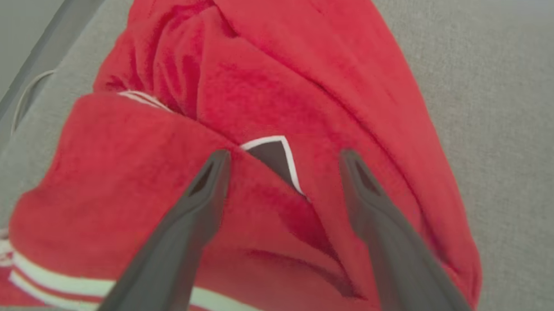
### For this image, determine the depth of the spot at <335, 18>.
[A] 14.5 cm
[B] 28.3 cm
A

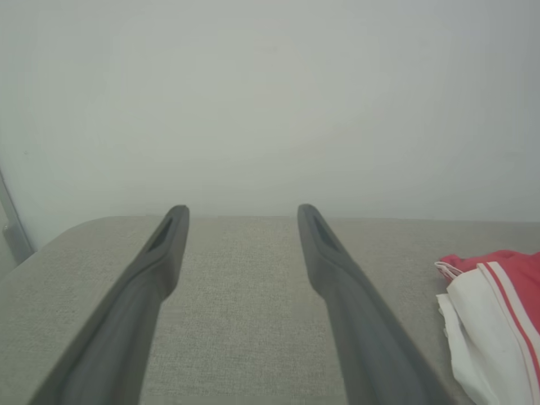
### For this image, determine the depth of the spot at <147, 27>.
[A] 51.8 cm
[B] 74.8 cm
A

